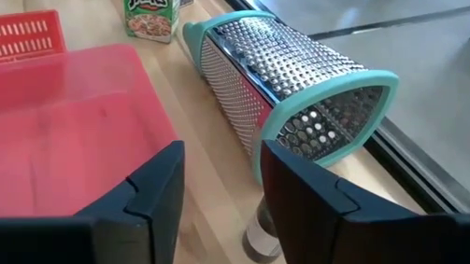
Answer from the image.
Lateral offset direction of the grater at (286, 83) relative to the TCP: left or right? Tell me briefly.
Right, that's it.
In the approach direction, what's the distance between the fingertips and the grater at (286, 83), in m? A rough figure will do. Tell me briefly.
The grater at (286, 83): 0.16 m.
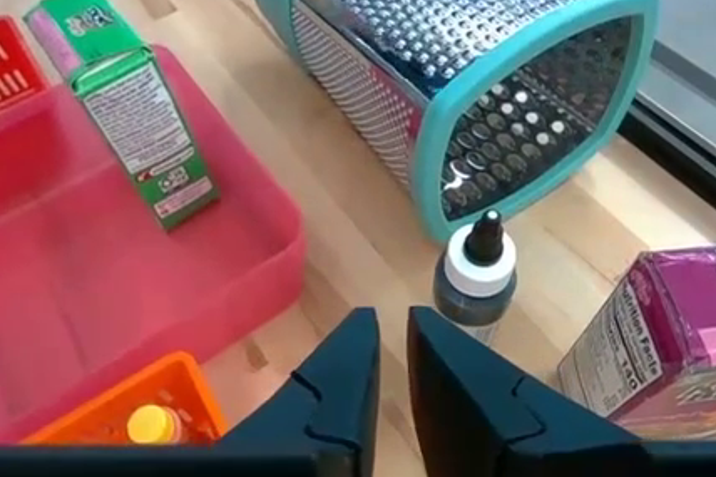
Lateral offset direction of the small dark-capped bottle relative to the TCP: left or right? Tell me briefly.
Right, that's it.
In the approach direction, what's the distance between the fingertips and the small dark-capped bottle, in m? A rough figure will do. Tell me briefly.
The small dark-capped bottle: 0.10 m.
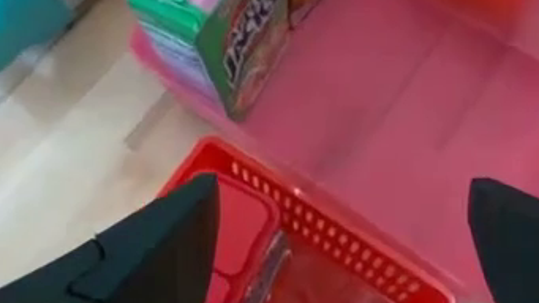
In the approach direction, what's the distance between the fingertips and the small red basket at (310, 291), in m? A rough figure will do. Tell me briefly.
The small red basket at (310, 291): 0.14 m.
